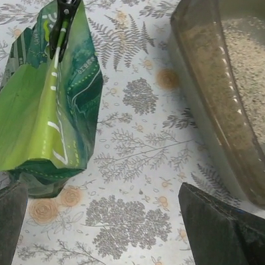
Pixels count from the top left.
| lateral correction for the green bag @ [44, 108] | left by 4.4 cm |
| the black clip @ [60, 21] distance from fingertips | 15.4 cm |
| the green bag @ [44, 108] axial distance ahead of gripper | 6.7 cm |
